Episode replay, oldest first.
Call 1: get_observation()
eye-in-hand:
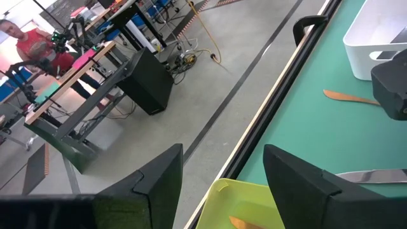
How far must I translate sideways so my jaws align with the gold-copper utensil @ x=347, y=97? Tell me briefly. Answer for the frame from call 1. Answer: Close to 23.0 cm to the right.
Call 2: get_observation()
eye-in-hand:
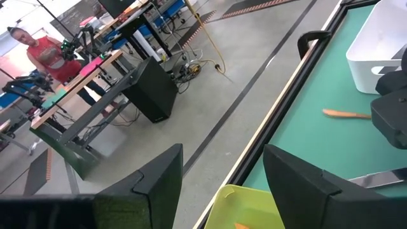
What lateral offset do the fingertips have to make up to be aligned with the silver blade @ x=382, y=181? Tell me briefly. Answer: It's 21.8 cm to the right.
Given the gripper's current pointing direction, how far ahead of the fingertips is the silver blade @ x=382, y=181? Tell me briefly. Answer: 12.3 cm in the pointing direction.
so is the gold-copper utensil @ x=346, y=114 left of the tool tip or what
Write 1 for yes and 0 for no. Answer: 0
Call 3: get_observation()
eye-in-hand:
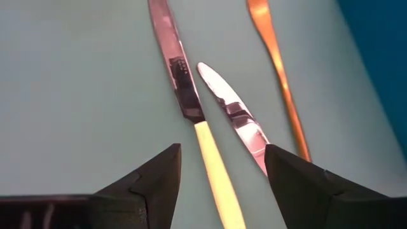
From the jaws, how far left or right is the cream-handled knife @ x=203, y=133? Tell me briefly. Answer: That's 1.1 cm to the left.
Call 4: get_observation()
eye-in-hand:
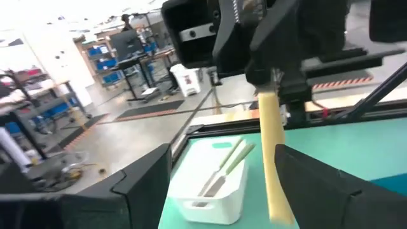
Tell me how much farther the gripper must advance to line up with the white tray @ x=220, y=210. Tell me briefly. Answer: 19.3 cm or so.
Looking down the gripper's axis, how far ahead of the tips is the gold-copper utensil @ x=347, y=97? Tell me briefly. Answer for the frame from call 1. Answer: About 24.1 cm.
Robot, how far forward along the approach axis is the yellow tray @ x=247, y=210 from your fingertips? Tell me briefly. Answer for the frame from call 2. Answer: 15.6 cm forward.
